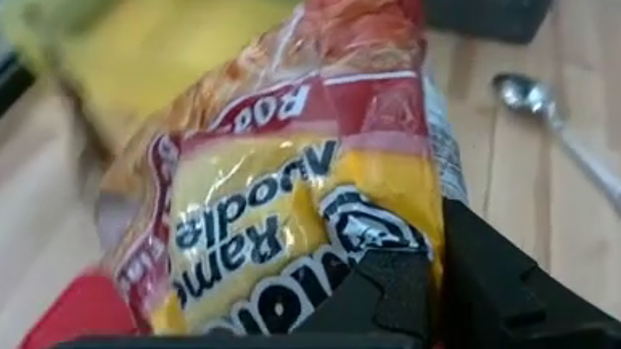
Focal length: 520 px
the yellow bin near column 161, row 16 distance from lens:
480mm
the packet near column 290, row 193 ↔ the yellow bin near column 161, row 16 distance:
427mm
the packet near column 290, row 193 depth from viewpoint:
101mm
